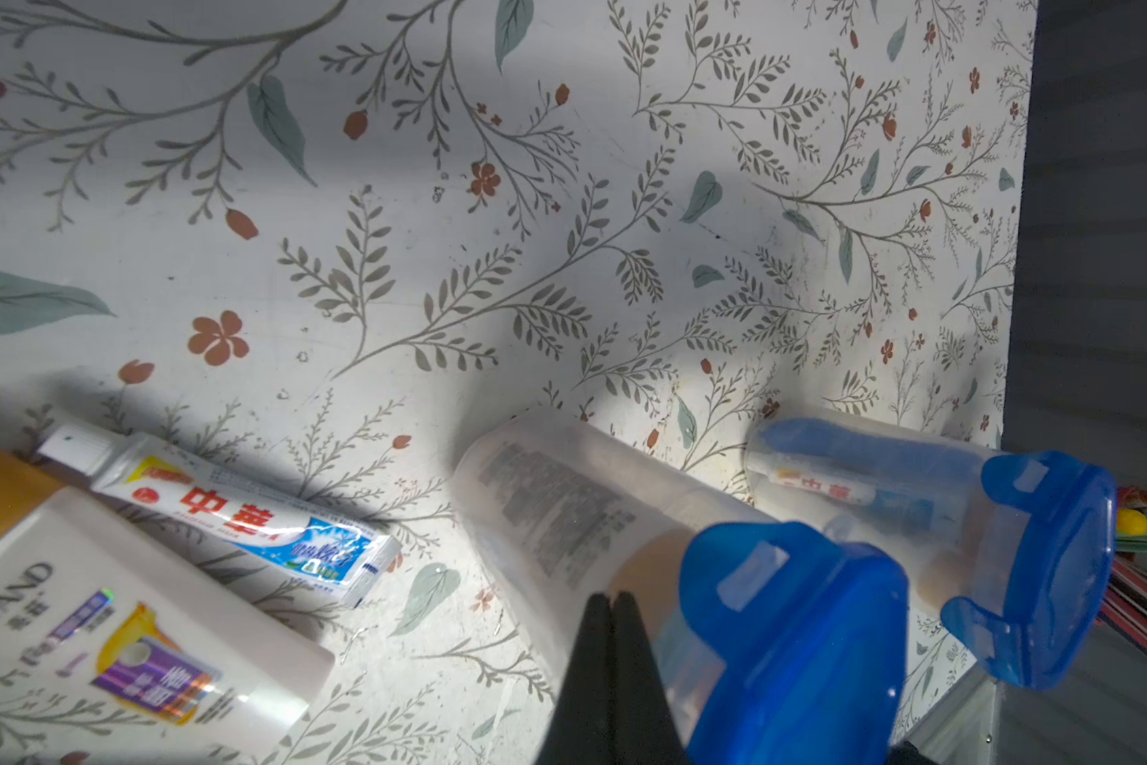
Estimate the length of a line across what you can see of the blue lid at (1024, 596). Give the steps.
Real span ≈ 8.4 cm
Edges: (1001, 678), (1065, 454)
Span in the image = √((1065 - 1001)² + (678 - 454)²) = 233 px
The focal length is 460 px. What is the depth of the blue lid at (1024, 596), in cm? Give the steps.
Distance from the camera = focal length × real span / span in the image = 460 × 8.4 / 233 = 16.6 cm
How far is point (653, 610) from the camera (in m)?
0.096
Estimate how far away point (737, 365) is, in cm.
27.6
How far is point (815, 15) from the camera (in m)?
0.267
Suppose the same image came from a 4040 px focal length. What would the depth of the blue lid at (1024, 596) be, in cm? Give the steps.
Distance from the camera = focal length × real span / span in the image = 4040 × 8.4 / 233 = 145.6 cm
